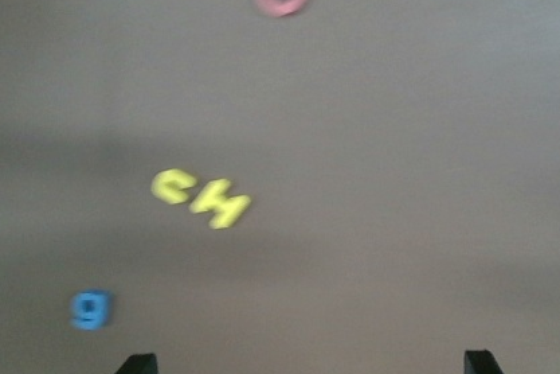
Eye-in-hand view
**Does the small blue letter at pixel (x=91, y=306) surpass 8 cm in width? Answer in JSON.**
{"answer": false}

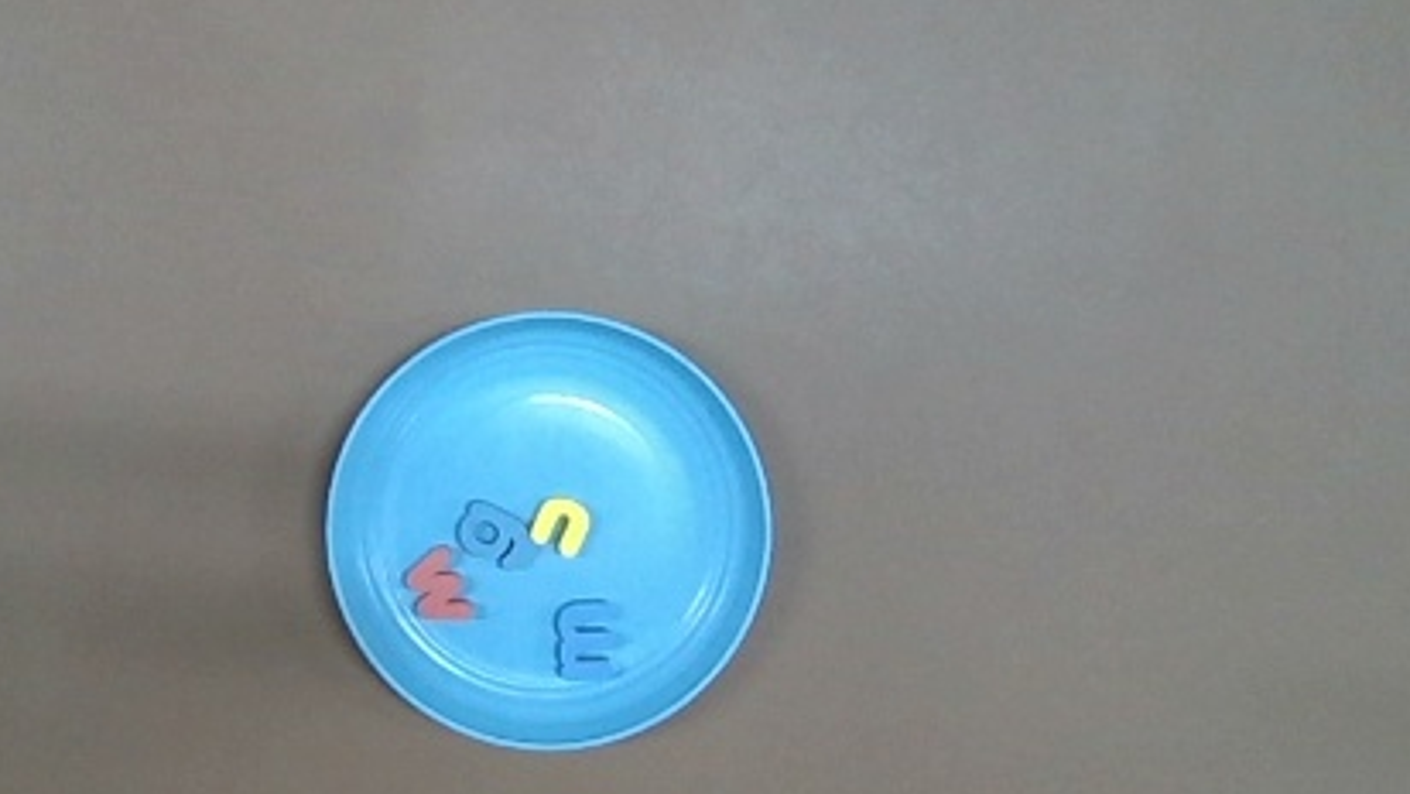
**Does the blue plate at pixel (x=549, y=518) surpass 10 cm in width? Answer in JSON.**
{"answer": true}

